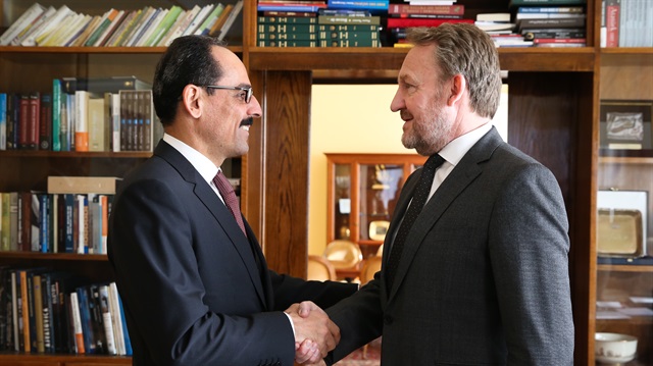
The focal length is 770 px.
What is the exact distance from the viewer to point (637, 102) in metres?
3.31

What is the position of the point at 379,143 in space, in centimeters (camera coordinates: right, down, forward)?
(47, -36, 689)

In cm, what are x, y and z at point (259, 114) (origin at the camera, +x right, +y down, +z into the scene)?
(-20, -20, 229)

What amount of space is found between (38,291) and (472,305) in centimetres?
234

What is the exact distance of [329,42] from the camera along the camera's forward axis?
3299 mm

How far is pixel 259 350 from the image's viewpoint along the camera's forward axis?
1946 millimetres

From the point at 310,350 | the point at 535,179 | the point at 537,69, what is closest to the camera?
the point at 535,179

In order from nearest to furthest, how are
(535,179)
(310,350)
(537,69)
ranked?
1. (535,179)
2. (310,350)
3. (537,69)

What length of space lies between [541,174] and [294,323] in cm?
82

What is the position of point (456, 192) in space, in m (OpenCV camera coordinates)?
(0.33, 0.02, 1.93)

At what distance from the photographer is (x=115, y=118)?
11.4 ft

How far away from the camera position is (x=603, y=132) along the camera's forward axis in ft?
10.8

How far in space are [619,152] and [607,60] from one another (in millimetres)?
404

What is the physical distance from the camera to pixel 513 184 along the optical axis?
1.78m

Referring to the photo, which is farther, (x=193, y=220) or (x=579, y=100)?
(x=579, y=100)

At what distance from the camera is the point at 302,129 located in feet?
11.6

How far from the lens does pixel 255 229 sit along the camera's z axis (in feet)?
11.3

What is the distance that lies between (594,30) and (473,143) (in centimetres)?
143

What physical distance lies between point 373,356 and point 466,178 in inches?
157

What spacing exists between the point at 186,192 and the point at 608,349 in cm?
216

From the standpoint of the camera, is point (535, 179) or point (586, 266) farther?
point (586, 266)

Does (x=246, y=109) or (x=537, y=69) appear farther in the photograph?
(x=537, y=69)

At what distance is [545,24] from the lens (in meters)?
3.21
